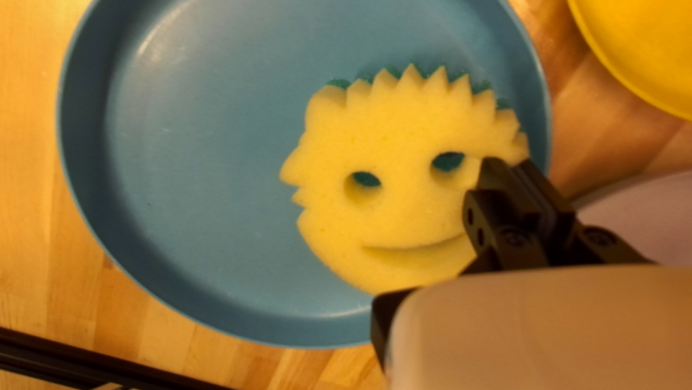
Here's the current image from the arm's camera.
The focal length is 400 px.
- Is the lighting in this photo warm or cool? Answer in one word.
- Warm
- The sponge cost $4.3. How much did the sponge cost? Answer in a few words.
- $4.3
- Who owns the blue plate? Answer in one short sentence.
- The photo can't show who owns the blue plate.
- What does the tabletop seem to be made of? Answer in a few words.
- Light-coloured wood
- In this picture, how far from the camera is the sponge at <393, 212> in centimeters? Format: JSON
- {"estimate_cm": 16.2}
